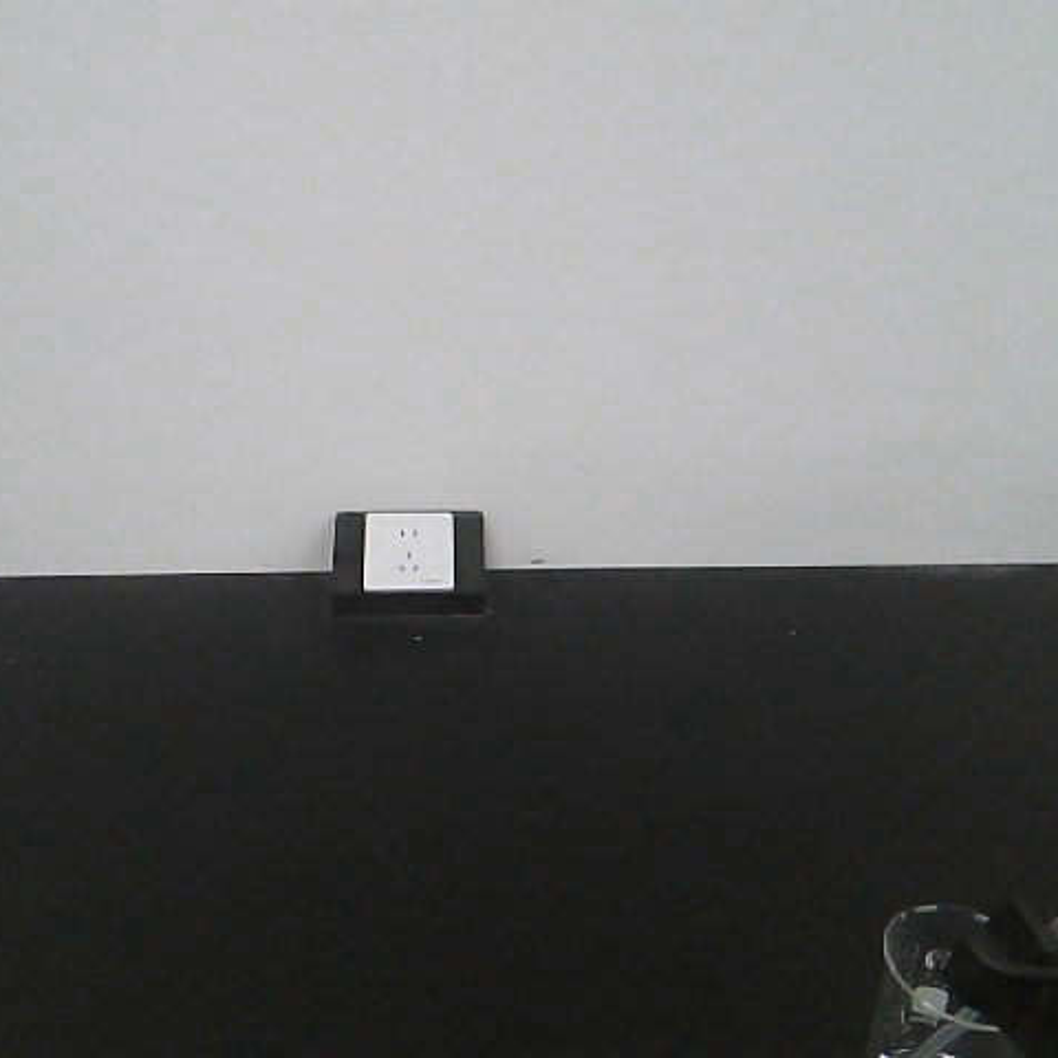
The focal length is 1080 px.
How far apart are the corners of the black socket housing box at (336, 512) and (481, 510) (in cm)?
14.6
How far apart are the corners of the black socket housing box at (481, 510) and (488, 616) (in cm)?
11.2
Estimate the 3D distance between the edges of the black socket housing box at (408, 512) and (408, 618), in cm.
11.2
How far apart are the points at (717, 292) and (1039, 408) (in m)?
0.350
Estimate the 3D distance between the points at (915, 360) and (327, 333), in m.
0.562
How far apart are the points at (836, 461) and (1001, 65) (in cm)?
37.5
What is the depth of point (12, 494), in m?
1.069
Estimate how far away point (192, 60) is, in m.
0.907
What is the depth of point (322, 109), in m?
0.926
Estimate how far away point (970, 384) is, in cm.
105.7
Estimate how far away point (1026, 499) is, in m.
1.106
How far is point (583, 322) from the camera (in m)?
1.011
